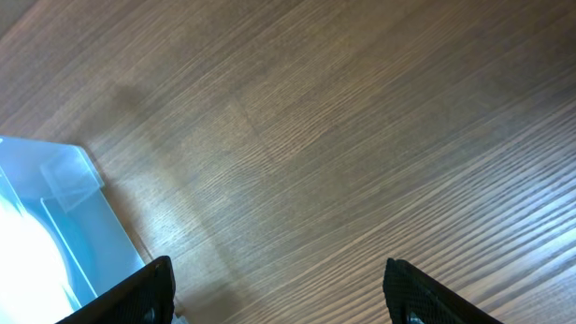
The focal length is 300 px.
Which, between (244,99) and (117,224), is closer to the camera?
(244,99)

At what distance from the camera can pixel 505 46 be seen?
314mm

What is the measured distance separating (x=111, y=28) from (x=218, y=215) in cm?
28.5

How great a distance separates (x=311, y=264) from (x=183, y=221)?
0.170 m

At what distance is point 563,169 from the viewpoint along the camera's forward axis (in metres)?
0.309

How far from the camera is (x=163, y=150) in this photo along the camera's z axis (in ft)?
1.278

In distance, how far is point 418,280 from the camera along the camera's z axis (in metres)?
0.075

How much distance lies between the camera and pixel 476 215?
1.070ft

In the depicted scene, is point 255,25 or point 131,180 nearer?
point 255,25

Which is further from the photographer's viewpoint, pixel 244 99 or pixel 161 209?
pixel 161 209

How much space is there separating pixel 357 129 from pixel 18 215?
358 mm

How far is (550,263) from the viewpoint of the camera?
1.035 ft

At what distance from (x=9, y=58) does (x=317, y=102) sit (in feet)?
1.459

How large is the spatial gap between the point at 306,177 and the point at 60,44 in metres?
0.384

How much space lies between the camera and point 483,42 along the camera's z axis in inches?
12.51

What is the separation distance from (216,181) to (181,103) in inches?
4.24

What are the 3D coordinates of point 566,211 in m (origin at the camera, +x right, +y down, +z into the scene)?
(0.286, 0.051, 0.311)

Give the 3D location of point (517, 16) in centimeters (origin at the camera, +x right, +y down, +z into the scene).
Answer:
(23.8, -15.1, 31.1)

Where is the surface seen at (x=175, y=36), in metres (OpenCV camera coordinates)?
(-0.143, -0.159, 0.380)

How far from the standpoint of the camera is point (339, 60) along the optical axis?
0.345 meters

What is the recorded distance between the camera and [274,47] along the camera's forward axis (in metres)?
0.358
